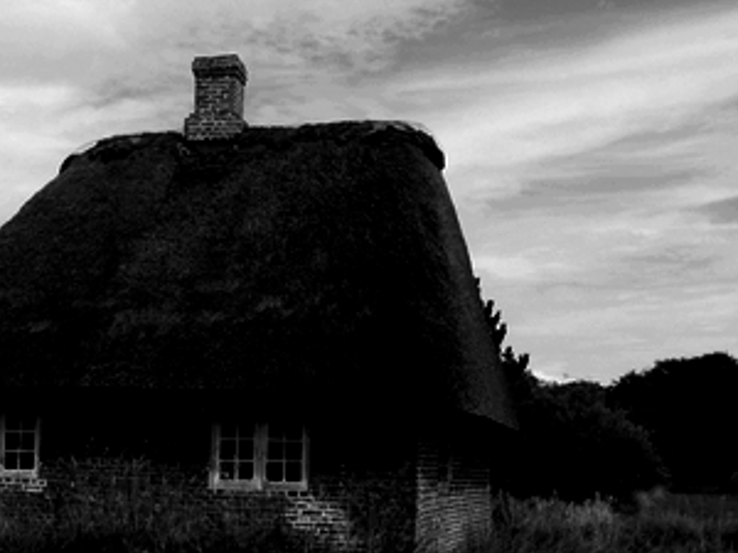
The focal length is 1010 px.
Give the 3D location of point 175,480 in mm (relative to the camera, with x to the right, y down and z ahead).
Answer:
(-2480, 2626, 12685)

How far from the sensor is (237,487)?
41.2 feet

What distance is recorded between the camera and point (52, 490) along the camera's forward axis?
12.8m

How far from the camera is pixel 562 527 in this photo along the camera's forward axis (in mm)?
13604

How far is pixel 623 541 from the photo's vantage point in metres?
11.7

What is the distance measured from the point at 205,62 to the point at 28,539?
10.4 m

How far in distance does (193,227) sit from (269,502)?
14.4 ft

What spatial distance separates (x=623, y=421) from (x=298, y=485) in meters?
10.9

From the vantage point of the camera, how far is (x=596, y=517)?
48.3ft

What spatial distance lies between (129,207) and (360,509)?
19.8ft

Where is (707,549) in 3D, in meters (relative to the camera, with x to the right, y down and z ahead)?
(3.96, 3.23, 12.22)

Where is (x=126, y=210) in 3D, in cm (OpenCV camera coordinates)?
(-369, -102, 1517)

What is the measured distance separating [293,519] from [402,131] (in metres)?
6.65

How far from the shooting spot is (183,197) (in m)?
15.3

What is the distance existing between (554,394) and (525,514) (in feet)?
20.7

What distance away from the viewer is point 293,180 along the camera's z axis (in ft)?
50.0

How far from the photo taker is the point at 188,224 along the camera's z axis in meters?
14.7

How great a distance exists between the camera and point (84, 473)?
12.8 m
